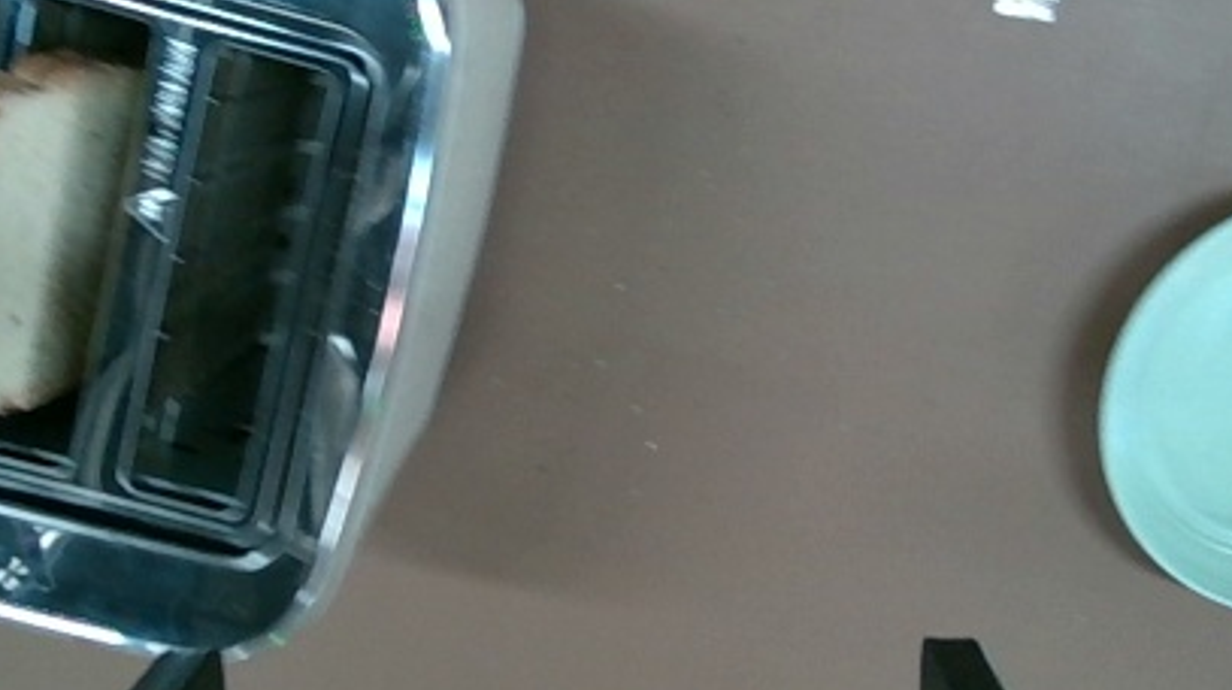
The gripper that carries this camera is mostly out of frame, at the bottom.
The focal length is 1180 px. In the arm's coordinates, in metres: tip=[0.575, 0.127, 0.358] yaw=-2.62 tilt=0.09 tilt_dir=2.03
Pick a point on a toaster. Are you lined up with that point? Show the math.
Toaster: at (319, 31)
Going straight down, the gripper lands at: (636, 219)
Offset right in the image ≈ -0.081 m
Offset up in the image ≈ 0.087 m
Image right, in the arm's axes = (cos(yaw), sin(yaw)) = (cos(-2.62), sin(-2.62)) = (-0.867, -0.498)
Image up, in the arm's axes = (-sin(yaw), cos(yaw)) = (0.498, -0.867)
Move = offset right × image right + offset up × image up = -0.081 × (-0.867, -0.498) + 0.087 × (0.498, -0.867) = (0.114, -0.035) m
New position = tip + move = (0.575, 0.127) + (0.114, -0.035) = (0.689, 0.092) m
Length of the move = √(0.114² + (-0.035)²) = 0.119 m
Lined up (within 0.02 m)? 0.119 ≥ 0.02, so no
